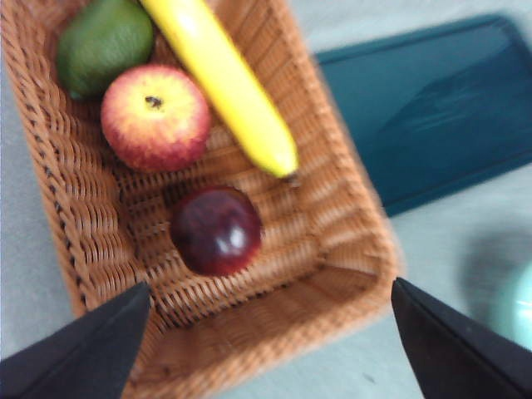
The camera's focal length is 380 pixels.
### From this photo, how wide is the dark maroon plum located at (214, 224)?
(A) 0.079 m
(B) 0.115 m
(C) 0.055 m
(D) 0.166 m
C

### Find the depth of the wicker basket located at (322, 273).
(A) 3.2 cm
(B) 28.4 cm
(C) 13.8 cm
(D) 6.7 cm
B

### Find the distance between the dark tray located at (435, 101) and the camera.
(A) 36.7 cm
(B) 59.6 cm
A

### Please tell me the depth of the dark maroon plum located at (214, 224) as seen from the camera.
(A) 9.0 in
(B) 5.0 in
A

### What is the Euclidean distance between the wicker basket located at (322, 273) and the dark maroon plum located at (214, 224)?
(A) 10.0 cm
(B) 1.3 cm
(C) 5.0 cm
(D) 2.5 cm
A

